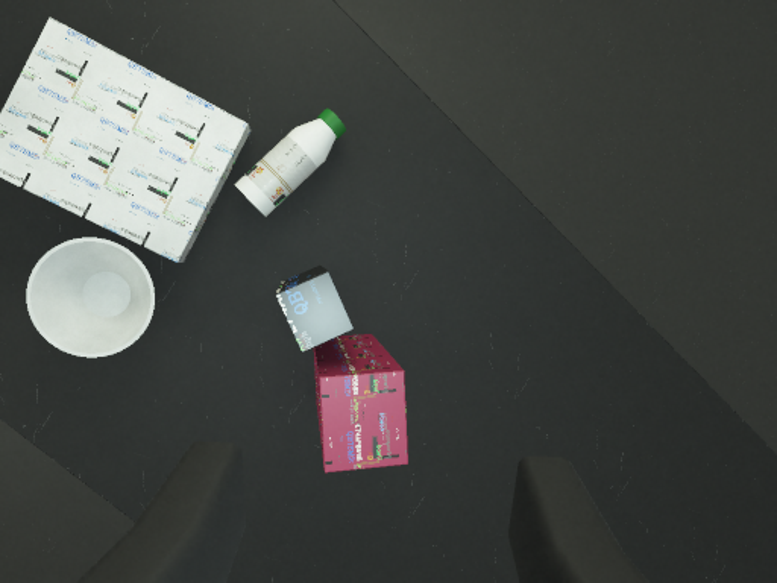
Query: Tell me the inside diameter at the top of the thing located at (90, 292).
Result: Roughly 0.108 meters
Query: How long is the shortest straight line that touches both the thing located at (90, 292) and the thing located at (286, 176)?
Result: Roughly 0.117 meters
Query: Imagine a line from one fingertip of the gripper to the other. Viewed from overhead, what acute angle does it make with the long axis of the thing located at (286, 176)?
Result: Roughly 46 deg
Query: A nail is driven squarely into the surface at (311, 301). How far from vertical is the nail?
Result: Roughly 0 deg
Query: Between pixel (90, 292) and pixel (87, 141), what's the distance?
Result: Roughly 0.150 meters
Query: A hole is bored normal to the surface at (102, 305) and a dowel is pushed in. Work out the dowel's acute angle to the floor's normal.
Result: Roughly 0 deg
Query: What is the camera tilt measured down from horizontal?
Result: Roughly 80 deg
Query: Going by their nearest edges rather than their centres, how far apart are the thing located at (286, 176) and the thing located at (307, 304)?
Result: Roughly 0.069 meters
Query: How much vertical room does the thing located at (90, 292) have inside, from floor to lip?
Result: Roughly 0.044 meters
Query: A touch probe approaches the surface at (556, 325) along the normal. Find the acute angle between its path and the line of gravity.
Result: Roughly 0 deg
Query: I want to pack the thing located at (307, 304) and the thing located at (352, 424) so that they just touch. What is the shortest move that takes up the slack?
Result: Roughly 0.020 meters
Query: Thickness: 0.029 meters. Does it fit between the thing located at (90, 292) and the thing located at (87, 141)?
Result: No
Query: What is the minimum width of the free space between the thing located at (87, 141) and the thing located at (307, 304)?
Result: Roughly 0.100 meters
